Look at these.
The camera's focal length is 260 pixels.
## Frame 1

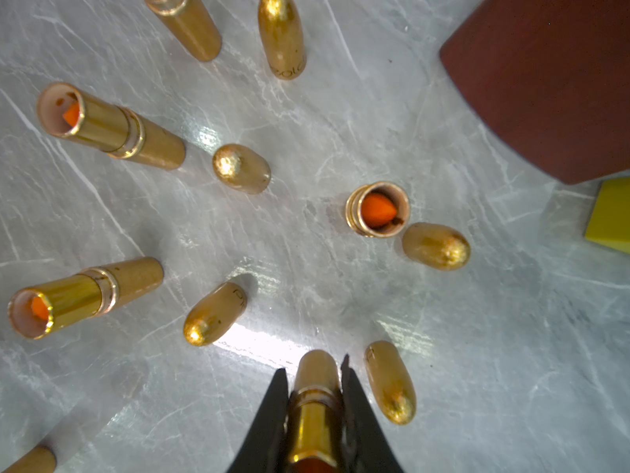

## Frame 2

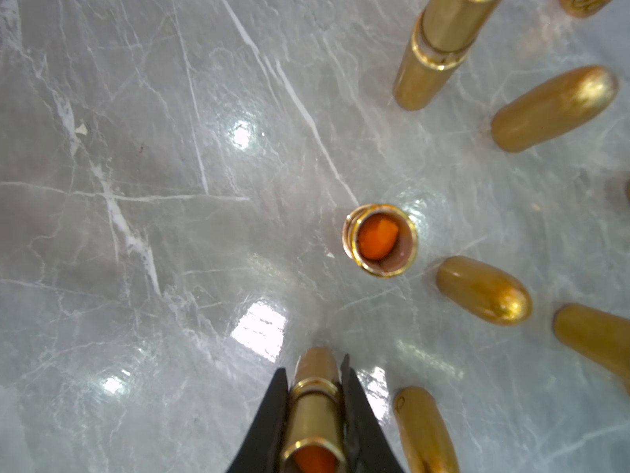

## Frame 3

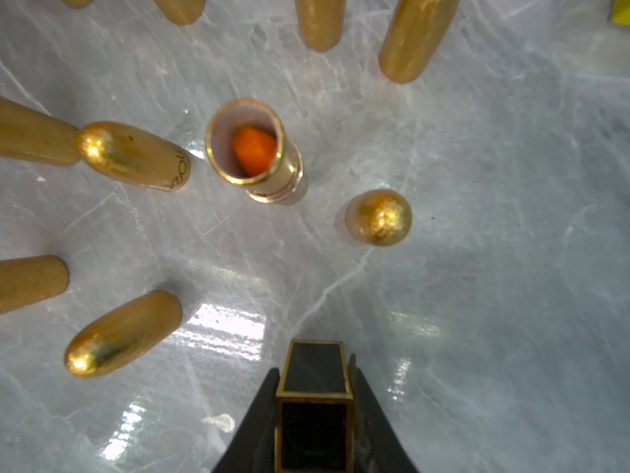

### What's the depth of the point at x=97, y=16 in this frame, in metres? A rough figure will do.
about 0.11 m

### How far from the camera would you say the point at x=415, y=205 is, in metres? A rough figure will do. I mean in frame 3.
about 0.11 m

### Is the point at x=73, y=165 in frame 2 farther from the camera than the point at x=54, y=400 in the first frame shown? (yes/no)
no

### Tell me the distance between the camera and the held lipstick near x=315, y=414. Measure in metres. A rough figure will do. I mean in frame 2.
about 0.07 m

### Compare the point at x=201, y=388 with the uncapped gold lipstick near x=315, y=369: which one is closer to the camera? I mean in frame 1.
the uncapped gold lipstick near x=315, y=369

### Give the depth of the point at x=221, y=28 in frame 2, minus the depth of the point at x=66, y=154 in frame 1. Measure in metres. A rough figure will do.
-0.02 m

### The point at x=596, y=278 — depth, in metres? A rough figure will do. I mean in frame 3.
about 0.11 m

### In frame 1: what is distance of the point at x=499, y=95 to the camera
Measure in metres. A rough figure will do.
about 0.12 m

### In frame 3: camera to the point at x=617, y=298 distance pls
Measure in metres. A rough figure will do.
about 0.11 m

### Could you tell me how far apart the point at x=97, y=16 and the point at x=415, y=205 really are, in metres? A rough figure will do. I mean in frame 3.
about 0.16 m

